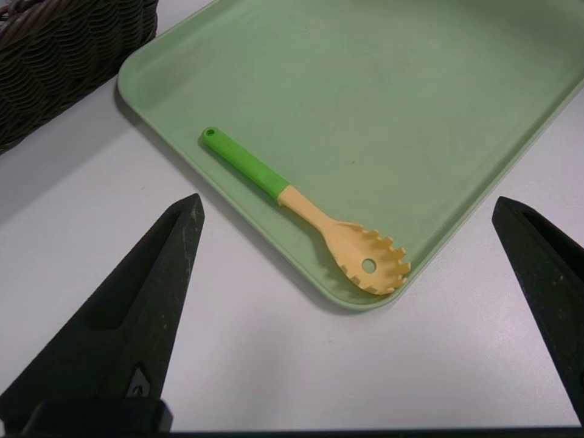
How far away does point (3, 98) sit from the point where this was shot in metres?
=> 0.256
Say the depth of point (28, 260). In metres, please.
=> 0.268
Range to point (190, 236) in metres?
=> 0.115
